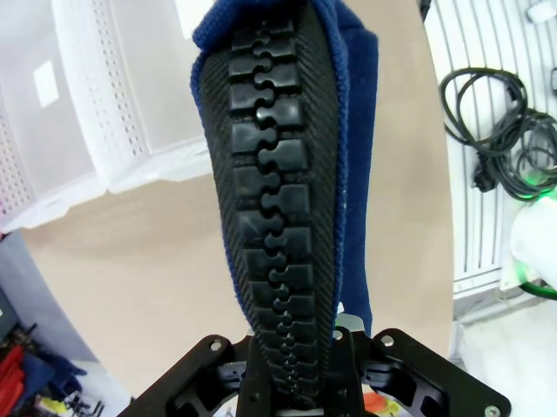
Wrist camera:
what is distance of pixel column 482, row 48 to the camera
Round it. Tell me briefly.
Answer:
About 35 centimetres.
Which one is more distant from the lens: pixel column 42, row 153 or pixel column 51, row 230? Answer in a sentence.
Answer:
That's pixel column 51, row 230.
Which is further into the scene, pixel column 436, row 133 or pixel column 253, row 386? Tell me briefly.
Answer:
pixel column 436, row 133
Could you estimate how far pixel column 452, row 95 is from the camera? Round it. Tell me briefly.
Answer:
Around 38 centimetres.
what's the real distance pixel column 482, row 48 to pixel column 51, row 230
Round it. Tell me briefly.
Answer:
Roughly 68 centimetres in a straight line.
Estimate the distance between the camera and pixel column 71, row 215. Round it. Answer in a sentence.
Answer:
It's roughly 36 centimetres from the lens.
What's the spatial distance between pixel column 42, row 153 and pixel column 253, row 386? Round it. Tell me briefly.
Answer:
Just about 40 centimetres.
